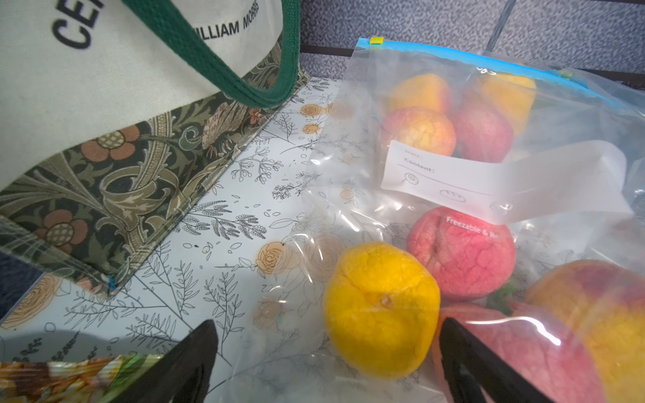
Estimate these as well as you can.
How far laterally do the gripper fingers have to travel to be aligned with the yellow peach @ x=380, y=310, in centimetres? Best guess: 2.6 cm right.
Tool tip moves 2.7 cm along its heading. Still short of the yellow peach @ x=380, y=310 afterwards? no
